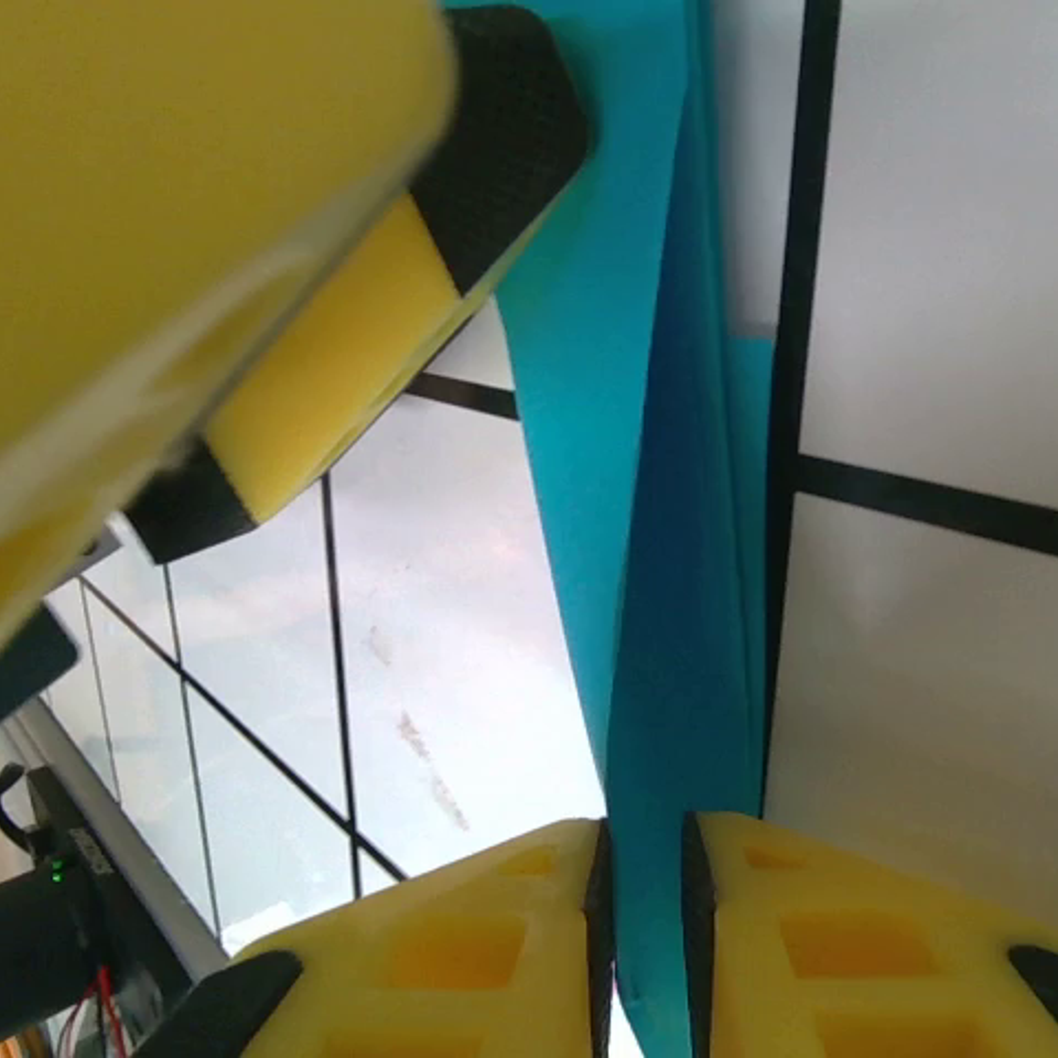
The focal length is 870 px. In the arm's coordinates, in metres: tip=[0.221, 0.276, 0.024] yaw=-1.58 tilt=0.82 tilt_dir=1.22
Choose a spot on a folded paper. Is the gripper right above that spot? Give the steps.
Folded paper: pixel (664, 552)
Where the gripper would land: (708, 825)
Error right in the picture ≈ -0.005 m
Error up in the picture ≈ 0.032 m
Picture right, in the arm's axes = (cos(yaw), sin(yaw)) = (cos(-1.58), sin(-1.58)) = (-0.009, -1.000)
Picture up, in the arm's axes = (-sin(yaw), cos(yaw)) = (1.000, -0.009)
Move = error right × picture right + error up × picture up = -0.005 × (-0.009, -1.000) + 0.032 × (1.000, -0.009) = (0.032, 0.005) m
New position = tip + move = (0.221, 0.276) + (0.032, 0.005) = (0.253, 0.281) m
Distance to move = √(0.032² + 0.005²) = 0.032 m
Lined up (within 0.02 m)? 0.032 ≥ 0.02, so no
